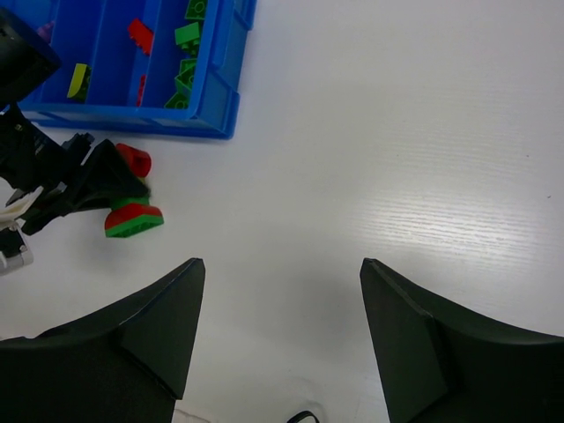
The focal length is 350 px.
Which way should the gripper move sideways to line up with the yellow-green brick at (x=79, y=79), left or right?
left
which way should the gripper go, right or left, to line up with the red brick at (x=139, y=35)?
left
